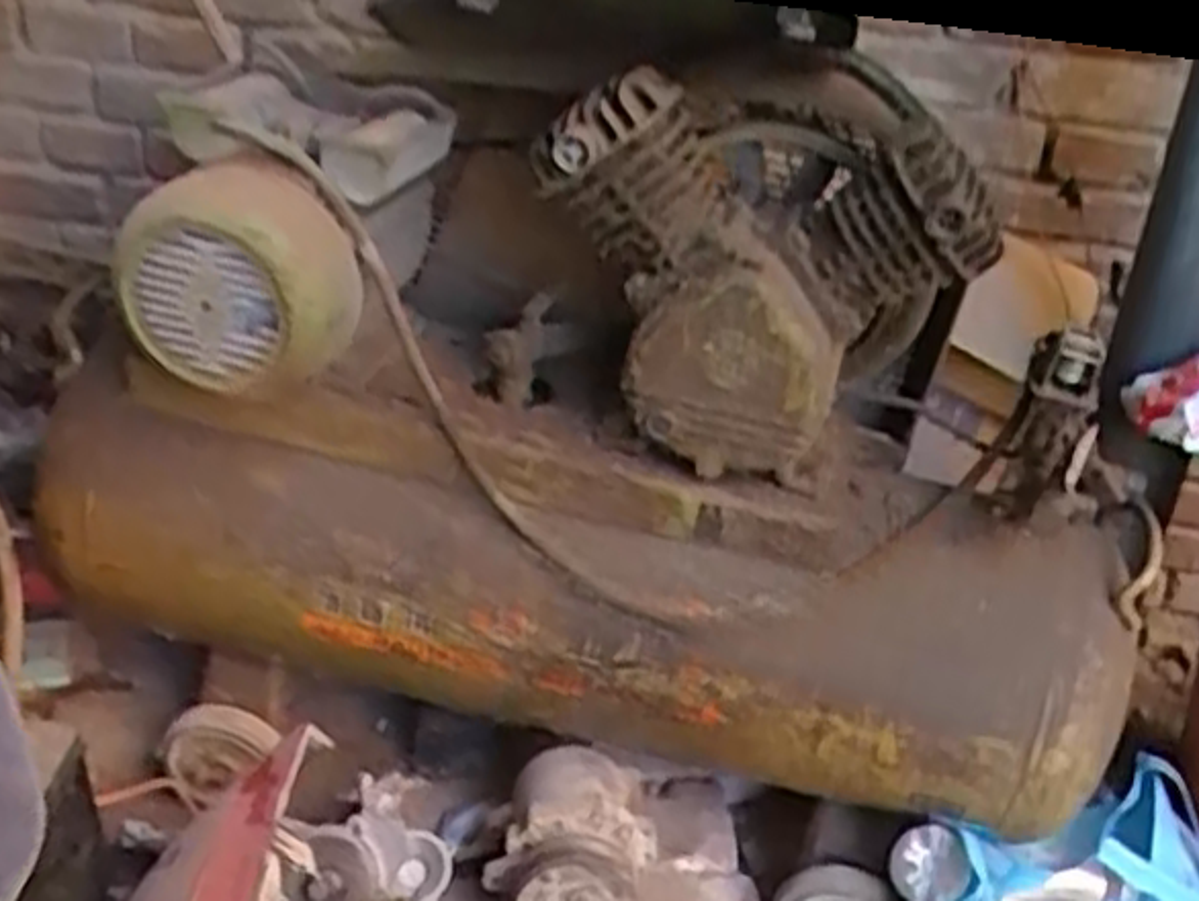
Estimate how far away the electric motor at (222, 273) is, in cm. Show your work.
Opposite edges: (112, 273), (360, 273)
Real size: about 17.9 cm
Size in the image = 360 - 112 = 248 px
Focal length: about 1280 px
Depth = focal length * real size / size in the image = 1280 * 17.9 / 248 = 92.4 cm
